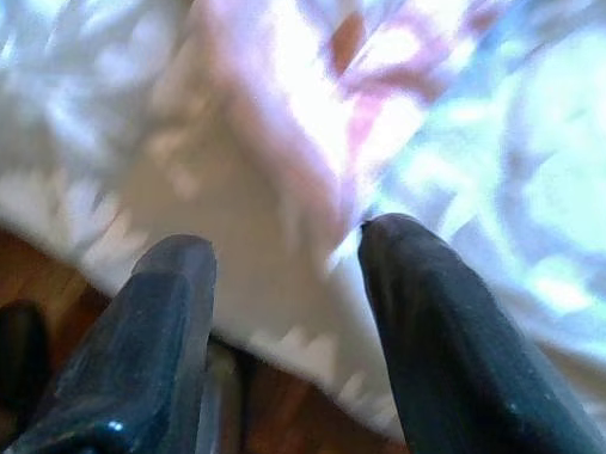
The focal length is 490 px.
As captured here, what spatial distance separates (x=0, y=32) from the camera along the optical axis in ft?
0.716

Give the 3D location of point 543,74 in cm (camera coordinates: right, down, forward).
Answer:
(11.0, -7.0, 22.2)

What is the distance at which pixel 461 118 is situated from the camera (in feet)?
0.712

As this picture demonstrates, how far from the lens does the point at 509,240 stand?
22.4cm

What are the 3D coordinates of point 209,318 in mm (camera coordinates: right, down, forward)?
(-17, 16, 84)

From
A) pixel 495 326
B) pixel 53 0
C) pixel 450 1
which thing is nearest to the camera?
pixel 495 326

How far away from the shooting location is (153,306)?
0.216 feet

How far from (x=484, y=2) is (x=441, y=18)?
0.022 m

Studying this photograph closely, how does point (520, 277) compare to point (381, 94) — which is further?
point (520, 277)

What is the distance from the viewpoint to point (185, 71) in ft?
0.713

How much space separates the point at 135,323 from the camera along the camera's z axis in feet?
0.206

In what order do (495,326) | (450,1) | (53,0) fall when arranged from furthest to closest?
(53,0) > (450,1) > (495,326)

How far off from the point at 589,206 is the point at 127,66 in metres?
0.223

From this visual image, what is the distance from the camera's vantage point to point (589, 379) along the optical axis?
24.4cm

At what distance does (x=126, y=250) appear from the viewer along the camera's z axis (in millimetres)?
263

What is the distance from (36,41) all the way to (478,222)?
0.733 ft

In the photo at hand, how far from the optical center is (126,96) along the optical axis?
0.731 ft

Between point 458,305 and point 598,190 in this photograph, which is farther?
point 598,190

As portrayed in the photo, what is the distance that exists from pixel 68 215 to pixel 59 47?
0.298ft

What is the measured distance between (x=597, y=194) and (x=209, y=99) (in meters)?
0.183

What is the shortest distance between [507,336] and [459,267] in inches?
0.60

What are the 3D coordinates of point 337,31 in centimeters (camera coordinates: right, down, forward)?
(1.2, -7.1, 17.3)

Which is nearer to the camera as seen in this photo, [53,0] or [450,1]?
[450,1]
